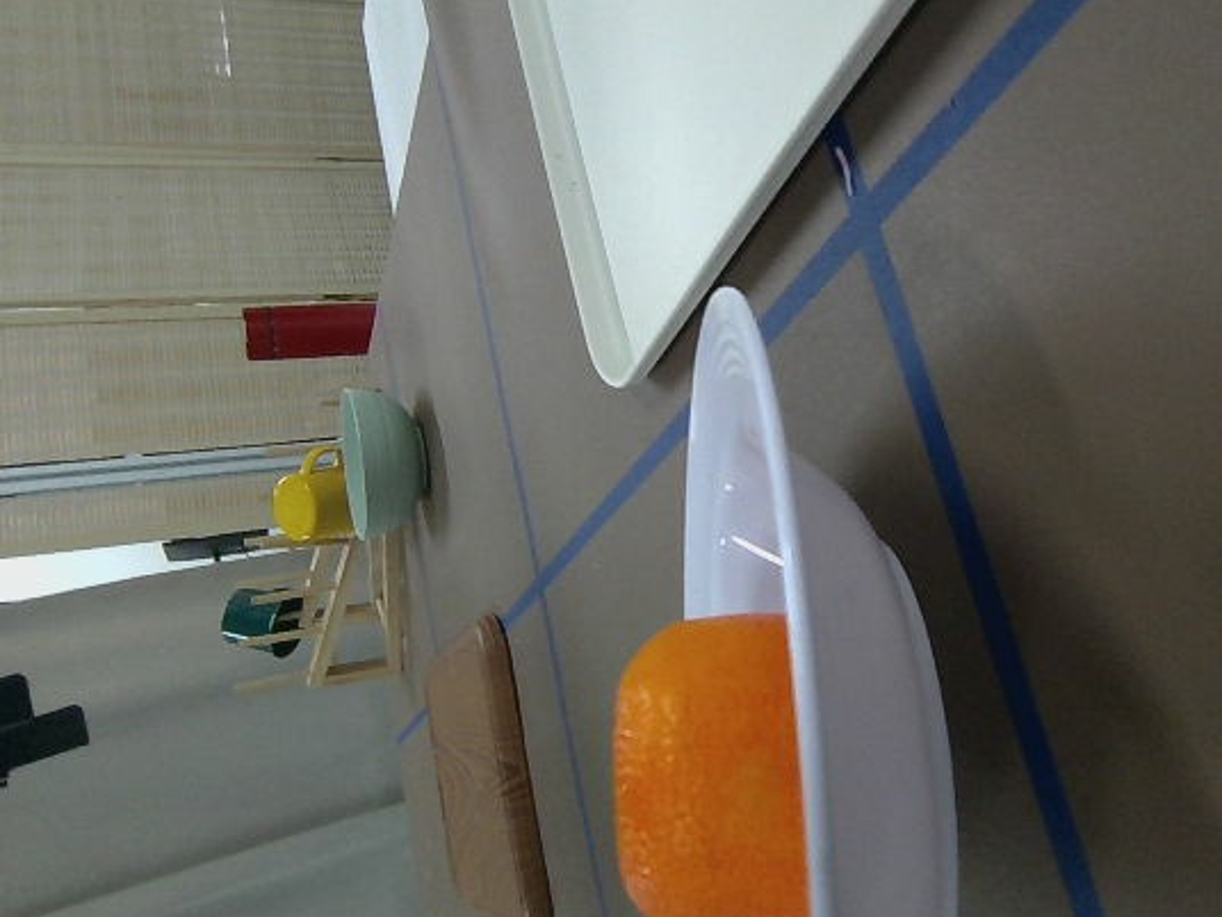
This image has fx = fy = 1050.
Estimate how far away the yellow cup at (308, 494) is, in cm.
105.0
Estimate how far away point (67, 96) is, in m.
2.004
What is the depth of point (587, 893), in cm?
60.0
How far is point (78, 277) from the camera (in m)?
1.857
